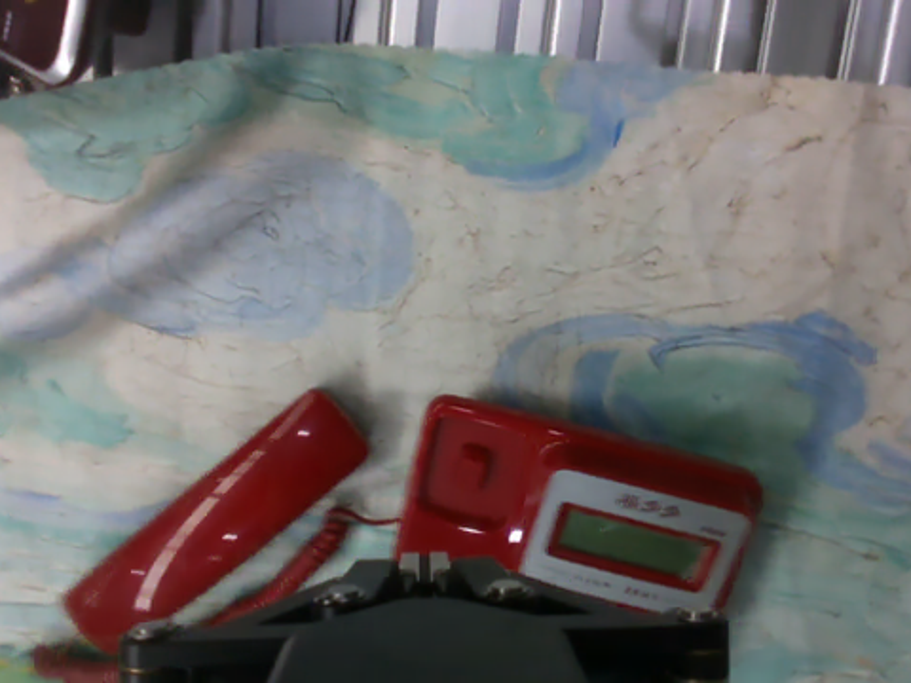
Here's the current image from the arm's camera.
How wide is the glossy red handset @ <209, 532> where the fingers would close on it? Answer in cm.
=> 4.5cm
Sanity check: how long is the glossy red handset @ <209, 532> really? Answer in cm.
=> 18.3cm
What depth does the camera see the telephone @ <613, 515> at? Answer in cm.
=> 39.1cm
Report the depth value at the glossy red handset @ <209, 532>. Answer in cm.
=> 42.9cm
